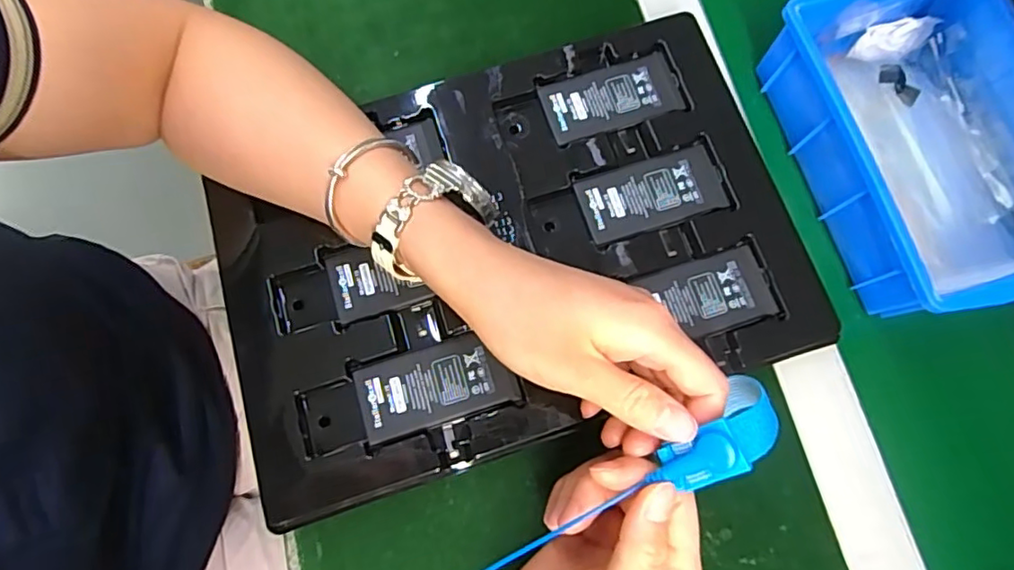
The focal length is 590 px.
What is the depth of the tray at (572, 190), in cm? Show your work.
Edges: (231, 347), (765, 162)
Real size ≈ 34.4 cm
Size in pixels = √((765 - 231)² + (347 - 162)²) = 565 px
Distance from the camera = focal length × real size / size in pixels = 590 × 34.4 / 565 = 35.9 cm
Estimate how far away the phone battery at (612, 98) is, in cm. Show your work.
Edges: (547, 119), (677, 77)
Real size ≈ 8.8 cm
Size in pixels = √((677 - 547)² + (119 - 77)²) = 137 px
Distance from the camera = focal length × real size / size in pixels = 590 × 8.8 / 137 = 37.9 cm
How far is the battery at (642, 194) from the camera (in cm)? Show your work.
Edges: (584, 217), (721, 174)
Real size ≈ 8.8 cm
Size in pixels = √((721 - 584)² + (217 - 174)²) = 144 px
Distance from the camera = focal length × real size / size in pixels = 590 × 8.8 / 144 = 36.1 cm
